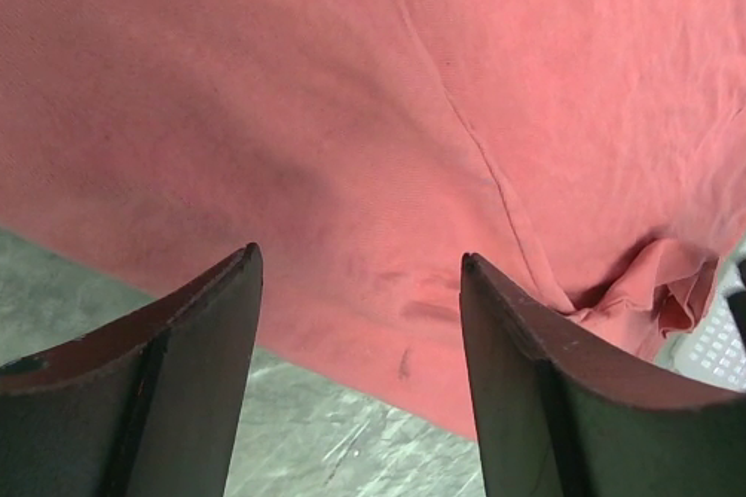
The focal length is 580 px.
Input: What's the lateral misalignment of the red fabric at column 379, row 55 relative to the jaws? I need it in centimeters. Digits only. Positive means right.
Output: 0.4
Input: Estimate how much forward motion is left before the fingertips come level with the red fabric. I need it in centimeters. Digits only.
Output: 8.7
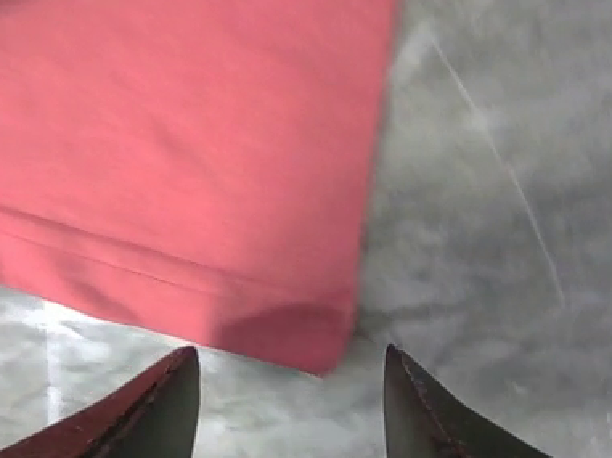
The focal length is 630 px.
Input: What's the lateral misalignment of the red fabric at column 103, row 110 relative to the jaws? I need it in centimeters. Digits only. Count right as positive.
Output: -4.3
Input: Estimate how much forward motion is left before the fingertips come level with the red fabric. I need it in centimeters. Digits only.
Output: 4.4
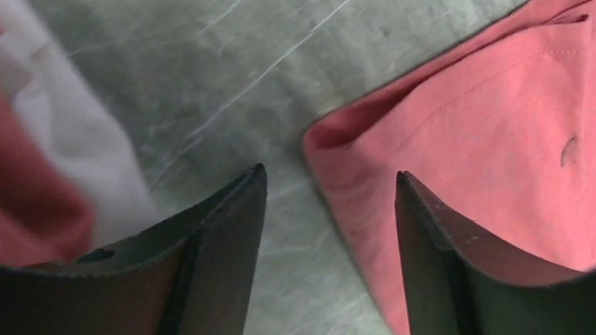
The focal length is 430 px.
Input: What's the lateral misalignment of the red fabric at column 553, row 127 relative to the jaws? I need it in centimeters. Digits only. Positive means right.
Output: 10.7
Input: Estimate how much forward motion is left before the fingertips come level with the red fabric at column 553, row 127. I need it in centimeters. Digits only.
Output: 5.5
